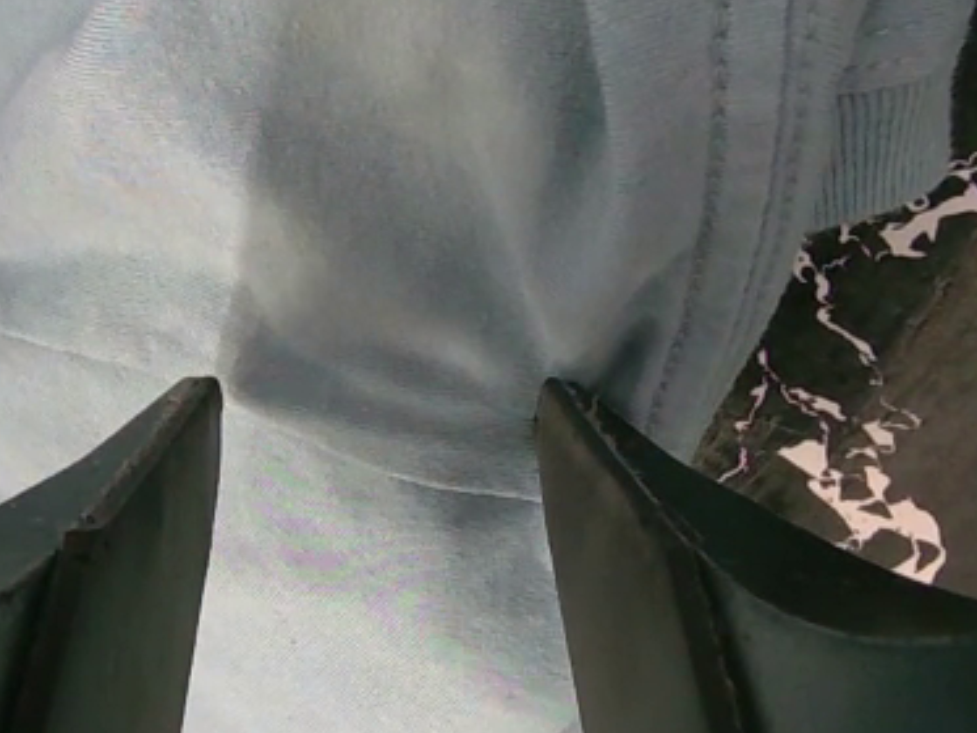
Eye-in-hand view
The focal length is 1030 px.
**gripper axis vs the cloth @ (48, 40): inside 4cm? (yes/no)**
no

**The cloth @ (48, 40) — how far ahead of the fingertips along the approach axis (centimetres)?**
3.6cm

